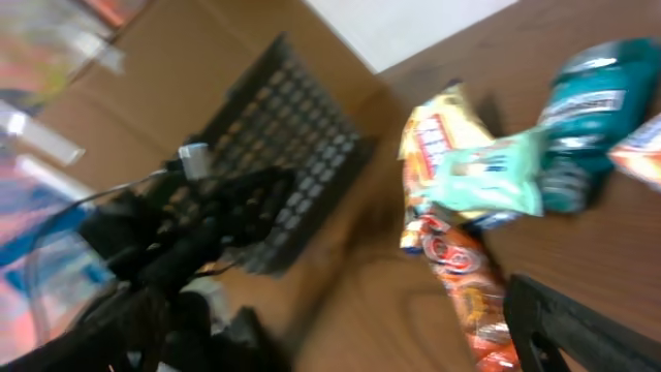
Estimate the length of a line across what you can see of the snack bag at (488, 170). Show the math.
Physical span ≈ 9.0 cm
Endpoints: (436, 169), (538, 172)
Span in the image = sqrt((538 - 436)^2 + (172 - 169)^2) = 102 px
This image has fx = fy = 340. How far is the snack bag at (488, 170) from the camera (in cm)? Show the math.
Distance from the camera = focal length * physical span / span in the image = 340 * 9.0 / 102 = 30.0 cm
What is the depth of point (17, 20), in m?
0.776
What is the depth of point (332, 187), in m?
0.633
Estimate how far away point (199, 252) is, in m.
0.368
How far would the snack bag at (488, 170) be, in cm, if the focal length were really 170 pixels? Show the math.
Distance from the camera = focal length * physical span / span in the image = 170 * 9.0 / 102 = 15.0 cm
